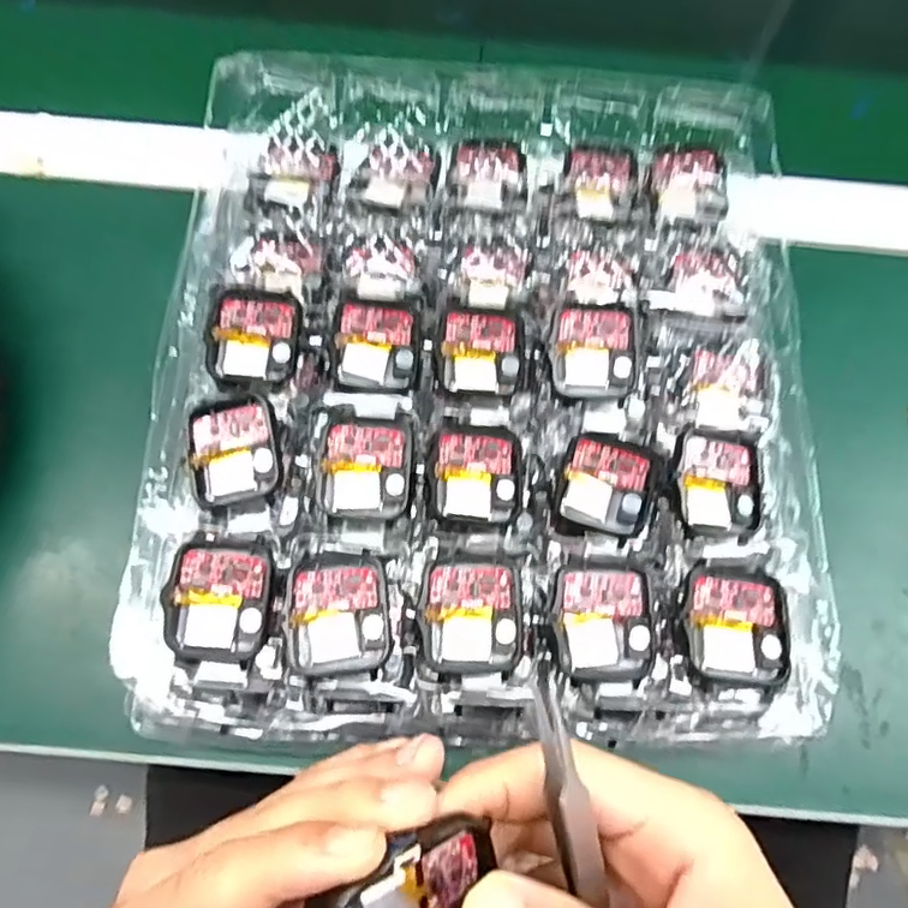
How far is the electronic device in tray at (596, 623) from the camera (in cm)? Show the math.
Edges: (601, 564), (601, 683)
Real size ≈ 4.5 cm
Size in the image = 683 − 564 = 119 px
Focal length ≈ 700 px
Distance = focal length × real size ÷ size in the image = 700 × 4.5 ÷ 119 = 26.5 cm
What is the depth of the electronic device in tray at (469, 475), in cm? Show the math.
Edges: (474, 426), (474, 527)
Real size ≈ 4.1 cm
Size in the image = 527 − 426 = 101 px
Distance = focal length × real size ÷ size in the image = 700 × 4.1 ÷ 101 = 28.4 cm
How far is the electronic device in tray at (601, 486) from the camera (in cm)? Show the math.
Edges: (616, 437), (595, 533)
Real size ≈ 4.0 cm
Size in the image = √((616 − 595)² + (533 − 437)²) = 98 px
Distance = focal length × real size ÷ size in the image = 700 × 4.0 ÷ 98 = 28.6 cm
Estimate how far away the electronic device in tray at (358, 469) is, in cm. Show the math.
Edges: (364, 418), (364, 520)
Real size ≈ 4.2 cm
Size in the image = 520 − 418 = 102 px
Distance = focal length × real size ÷ size in the image = 700 × 4.2 ÷ 102 = 28.8 cm
